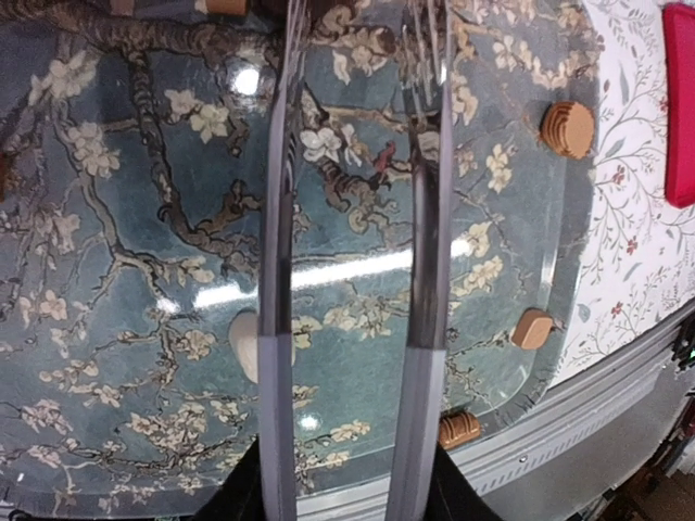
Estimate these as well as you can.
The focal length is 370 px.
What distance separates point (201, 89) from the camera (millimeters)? Approximately 126 millimeters.
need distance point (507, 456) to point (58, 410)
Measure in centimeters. ~37.1 centimeters
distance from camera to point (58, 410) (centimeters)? Close to 15.6 centimeters.
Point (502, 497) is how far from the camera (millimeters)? Looks like 345 millimeters.
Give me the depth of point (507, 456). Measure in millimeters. Close to 302 millimeters.
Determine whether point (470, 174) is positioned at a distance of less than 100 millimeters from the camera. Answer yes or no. No
